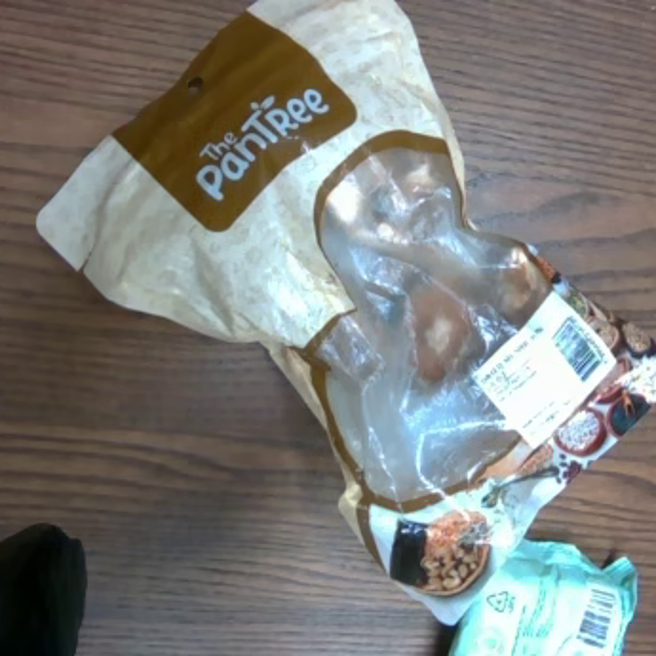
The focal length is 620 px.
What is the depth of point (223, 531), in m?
0.255
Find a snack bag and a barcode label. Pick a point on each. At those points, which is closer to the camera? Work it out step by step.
Snack bag: at (253, 217), depth: about 20.0 cm
Barcode label: at (601, 607), depth: about 26.4 cm
Compare the depths: 20.0 < 26.4
Answer: snack bag
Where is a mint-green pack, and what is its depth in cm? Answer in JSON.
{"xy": [550, 615], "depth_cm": 25.9}
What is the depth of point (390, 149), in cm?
22.2
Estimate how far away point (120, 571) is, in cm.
24.9
